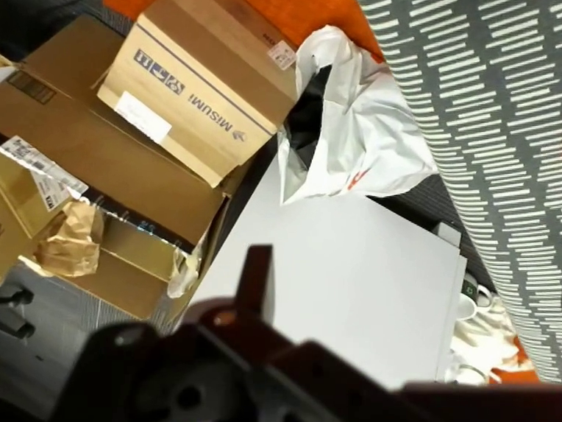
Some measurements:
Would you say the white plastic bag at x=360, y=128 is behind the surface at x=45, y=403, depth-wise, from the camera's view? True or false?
false
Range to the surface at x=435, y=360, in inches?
Somewhere near 40.7 in.
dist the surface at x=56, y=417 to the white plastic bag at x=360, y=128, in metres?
Around 0.891 m.
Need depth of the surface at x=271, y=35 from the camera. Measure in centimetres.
Roughly 101.7 cm.
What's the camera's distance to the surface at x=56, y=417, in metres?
Depth: 0.090 m.
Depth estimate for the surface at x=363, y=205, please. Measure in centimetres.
Maybe 119.1 cm.
